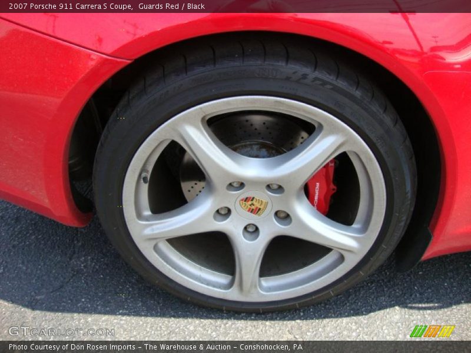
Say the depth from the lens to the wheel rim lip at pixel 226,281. That's 163.0 cm.
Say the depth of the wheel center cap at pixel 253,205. That's 151.8 cm.
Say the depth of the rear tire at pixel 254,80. That's 138.0 cm.
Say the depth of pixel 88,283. That's 171.9 cm.
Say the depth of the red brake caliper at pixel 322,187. That's 159.6 cm.
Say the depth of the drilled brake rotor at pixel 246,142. That's 160.2 cm.
